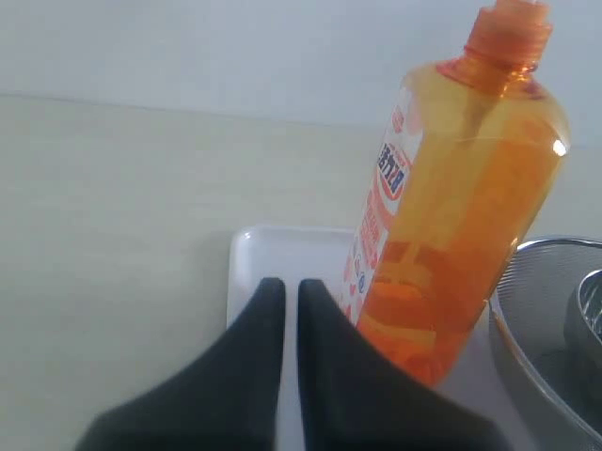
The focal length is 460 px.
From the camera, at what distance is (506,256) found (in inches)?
10.14

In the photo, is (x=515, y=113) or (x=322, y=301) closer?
(x=322, y=301)

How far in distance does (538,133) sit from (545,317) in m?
0.197

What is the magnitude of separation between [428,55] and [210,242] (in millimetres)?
419

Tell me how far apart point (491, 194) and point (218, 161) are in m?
0.385

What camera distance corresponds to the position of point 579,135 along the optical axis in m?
0.744

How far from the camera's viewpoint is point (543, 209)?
1.863 feet

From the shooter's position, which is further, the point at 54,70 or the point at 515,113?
the point at 54,70

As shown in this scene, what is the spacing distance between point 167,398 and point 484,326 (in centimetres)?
37.0

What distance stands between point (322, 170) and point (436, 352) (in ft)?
1.026

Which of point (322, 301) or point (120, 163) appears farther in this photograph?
point (120, 163)

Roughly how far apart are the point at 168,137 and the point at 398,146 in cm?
40.8

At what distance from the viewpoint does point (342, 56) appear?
0.636 m

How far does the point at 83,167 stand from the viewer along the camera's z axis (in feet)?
1.659

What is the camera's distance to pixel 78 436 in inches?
10.57

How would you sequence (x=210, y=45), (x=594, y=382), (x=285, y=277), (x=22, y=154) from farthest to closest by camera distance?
(x=210, y=45) → (x=22, y=154) → (x=285, y=277) → (x=594, y=382)

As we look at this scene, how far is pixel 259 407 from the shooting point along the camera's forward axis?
0.198 feet

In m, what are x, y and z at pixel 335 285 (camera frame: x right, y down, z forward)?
(0.031, 0.070, 0.401)

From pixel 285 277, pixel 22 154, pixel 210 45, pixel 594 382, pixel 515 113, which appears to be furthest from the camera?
pixel 210 45

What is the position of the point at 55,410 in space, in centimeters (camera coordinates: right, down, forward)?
(-14.5, 12.3, 27.9)

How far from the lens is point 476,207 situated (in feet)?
0.764

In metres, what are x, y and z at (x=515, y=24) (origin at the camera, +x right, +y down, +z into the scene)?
(0.096, -0.080, 0.207)

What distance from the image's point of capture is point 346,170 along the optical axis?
0.585 m
